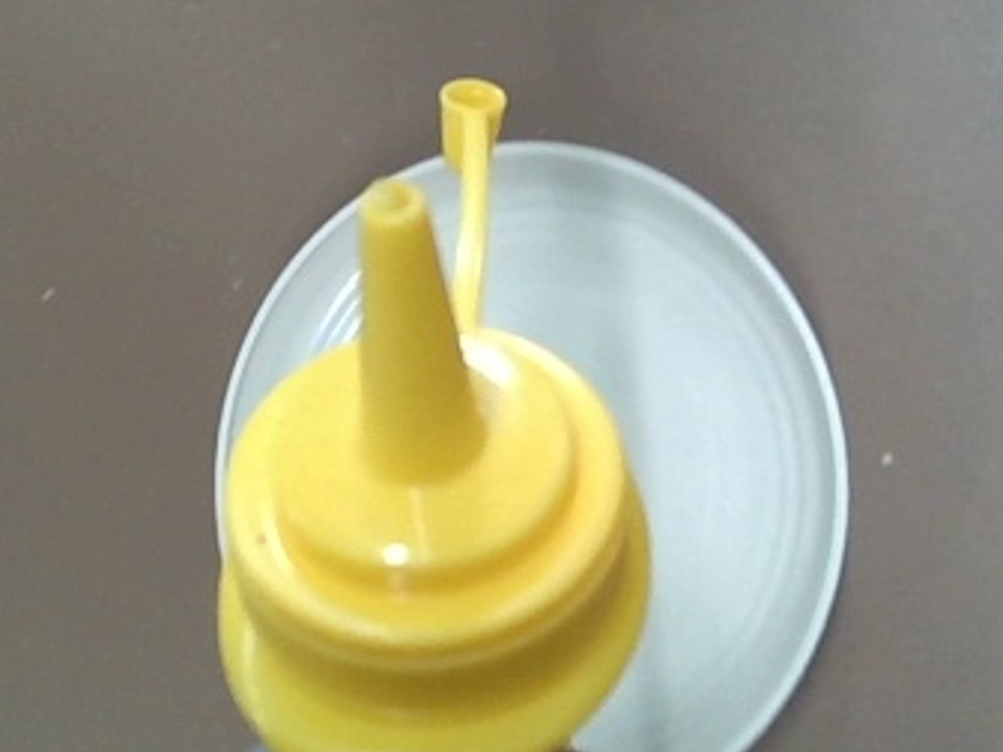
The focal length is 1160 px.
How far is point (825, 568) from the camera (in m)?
0.30
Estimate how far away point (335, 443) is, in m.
0.10
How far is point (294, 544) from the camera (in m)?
0.10
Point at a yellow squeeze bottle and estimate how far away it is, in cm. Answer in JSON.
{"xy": [431, 601], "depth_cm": 9.9}
